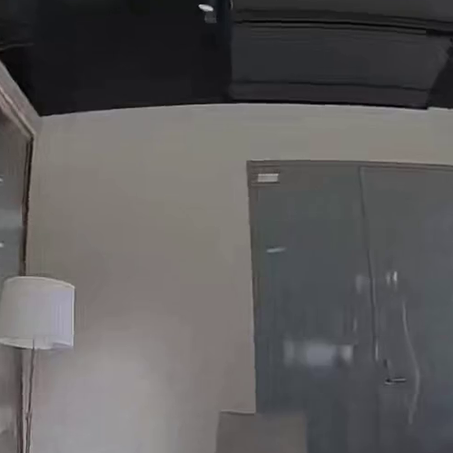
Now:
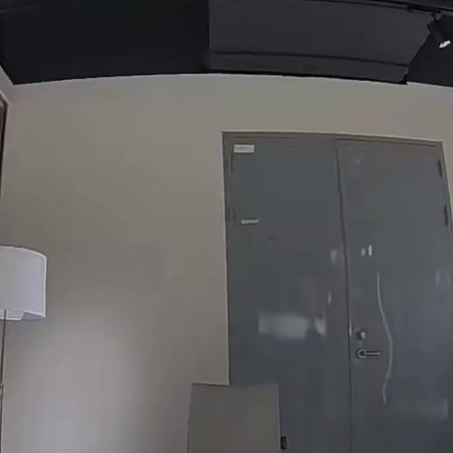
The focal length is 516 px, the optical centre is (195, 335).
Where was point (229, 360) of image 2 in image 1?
[256, 388]
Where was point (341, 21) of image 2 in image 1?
[361, 48]
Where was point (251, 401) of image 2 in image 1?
[278, 429]
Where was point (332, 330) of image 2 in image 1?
[358, 357]
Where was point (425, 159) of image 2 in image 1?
[447, 183]
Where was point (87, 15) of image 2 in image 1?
[111, 47]
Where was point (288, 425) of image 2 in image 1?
[315, 452]
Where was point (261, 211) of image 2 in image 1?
[287, 239]
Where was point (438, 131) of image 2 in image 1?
out of view
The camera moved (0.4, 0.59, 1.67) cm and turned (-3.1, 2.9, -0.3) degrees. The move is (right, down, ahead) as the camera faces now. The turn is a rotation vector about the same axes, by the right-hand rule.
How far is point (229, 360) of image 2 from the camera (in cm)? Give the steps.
In image 1: (256, 388)
Lens distortion: small
Corrected for the turn = (256, 388) rotated by (3.1, -2.9, 0.3) degrees = (229, 360)
Disparity in x = 229 - 229 = 0 px, too small to triangulate
Depth ≈ 290.8 cm
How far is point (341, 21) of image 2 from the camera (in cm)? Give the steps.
In image 1: (361, 48)
Lens distortion: too large to triangulate
Depth ≈ 245.3 cm
